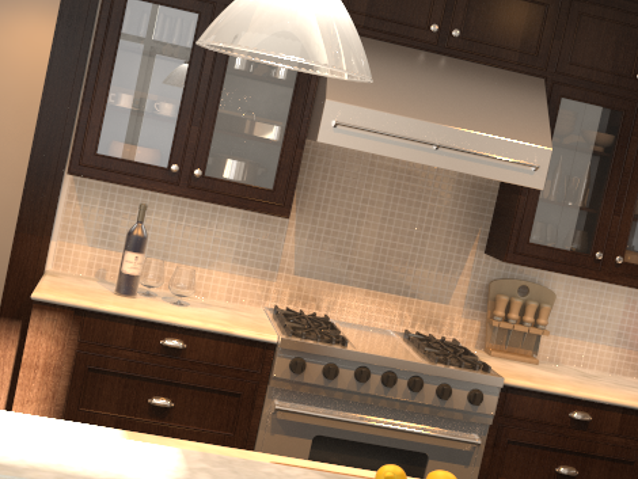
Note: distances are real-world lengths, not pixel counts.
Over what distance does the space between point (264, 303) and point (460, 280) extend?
34.9 inches

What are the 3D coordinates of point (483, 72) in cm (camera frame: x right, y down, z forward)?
(68, -69, 491)

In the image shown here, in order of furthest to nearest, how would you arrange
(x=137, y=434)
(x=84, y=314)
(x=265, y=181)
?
(x=265, y=181)
(x=84, y=314)
(x=137, y=434)

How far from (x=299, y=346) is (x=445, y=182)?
115 cm

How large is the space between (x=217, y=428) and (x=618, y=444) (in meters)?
1.64

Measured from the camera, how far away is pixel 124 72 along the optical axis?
4.75 metres

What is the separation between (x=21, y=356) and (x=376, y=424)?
1.56 m

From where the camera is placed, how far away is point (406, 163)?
5248 mm

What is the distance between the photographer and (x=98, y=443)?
2106mm

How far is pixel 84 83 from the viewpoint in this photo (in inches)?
186

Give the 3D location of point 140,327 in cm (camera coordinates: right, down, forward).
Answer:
(-67, 33, 456)

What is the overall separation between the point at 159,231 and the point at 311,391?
1.03 meters

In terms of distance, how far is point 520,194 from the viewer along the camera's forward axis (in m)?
5.03

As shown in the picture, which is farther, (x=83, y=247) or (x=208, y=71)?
(x=83, y=247)

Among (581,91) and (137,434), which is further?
(581,91)

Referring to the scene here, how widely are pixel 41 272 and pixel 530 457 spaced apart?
217cm

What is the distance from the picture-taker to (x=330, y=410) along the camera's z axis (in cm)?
469

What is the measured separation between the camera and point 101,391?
458cm

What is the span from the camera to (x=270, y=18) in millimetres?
1983

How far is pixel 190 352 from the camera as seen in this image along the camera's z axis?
4.60 m

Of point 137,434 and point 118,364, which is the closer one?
point 137,434

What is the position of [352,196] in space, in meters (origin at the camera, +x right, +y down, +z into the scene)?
(0.15, -0.19, 5.23)

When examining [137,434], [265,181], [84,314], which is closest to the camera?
[137,434]
